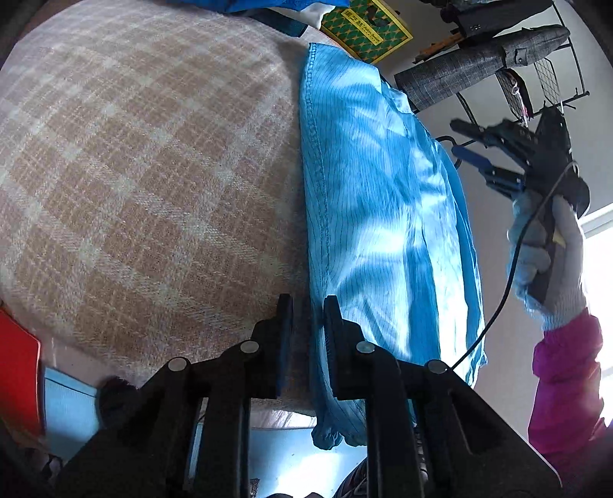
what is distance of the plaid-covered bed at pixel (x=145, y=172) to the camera 10.7 cm
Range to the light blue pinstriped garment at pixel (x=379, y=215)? 21.4 cm
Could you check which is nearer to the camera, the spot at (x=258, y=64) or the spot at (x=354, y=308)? the spot at (x=354, y=308)
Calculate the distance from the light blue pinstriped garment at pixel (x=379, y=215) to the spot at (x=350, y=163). 5.6 cm
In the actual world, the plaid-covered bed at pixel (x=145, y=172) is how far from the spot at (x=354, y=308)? 16.1 cm
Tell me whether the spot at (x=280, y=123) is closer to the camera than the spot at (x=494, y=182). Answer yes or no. yes
